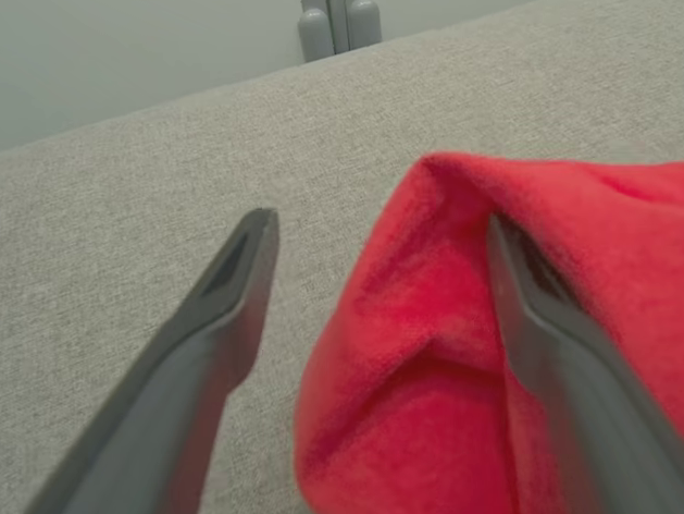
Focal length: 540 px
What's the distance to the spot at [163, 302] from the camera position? Around 0.206 m.
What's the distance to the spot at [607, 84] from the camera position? Around 0.270 m.
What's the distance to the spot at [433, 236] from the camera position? Around 0.103 m.
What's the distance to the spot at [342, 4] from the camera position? Around 0.639 m.
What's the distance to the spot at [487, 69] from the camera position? Around 0.295 m.
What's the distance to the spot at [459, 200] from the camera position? Around 0.099 m.
